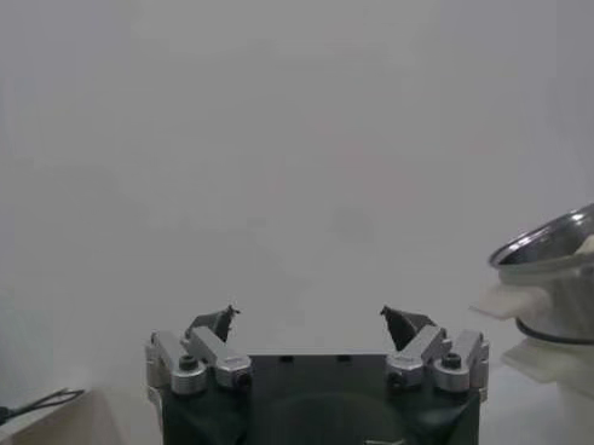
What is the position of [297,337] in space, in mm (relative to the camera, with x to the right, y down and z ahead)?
(-1, 204, 702)

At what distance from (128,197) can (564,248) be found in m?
0.668

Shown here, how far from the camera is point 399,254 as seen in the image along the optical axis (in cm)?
71.3

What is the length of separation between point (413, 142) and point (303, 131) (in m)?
0.200

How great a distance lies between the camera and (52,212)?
711mm

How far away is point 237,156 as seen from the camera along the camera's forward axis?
70.9cm

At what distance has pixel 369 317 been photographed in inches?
27.81

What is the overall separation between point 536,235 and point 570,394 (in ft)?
0.655

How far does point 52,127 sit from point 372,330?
68.7cm

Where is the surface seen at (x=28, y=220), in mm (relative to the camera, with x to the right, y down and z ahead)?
(-494, -3, 713)

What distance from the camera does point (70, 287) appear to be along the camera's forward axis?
27.76 inches

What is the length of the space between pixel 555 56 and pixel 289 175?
543 millimetres

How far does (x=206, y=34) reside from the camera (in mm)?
714

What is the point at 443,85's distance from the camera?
28.82 inches

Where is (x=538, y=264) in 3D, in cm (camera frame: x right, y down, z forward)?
(20.0, 3.5, 33.2)

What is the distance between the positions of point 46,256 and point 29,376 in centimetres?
21.9

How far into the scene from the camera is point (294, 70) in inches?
28.17

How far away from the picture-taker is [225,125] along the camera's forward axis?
2.329 ft
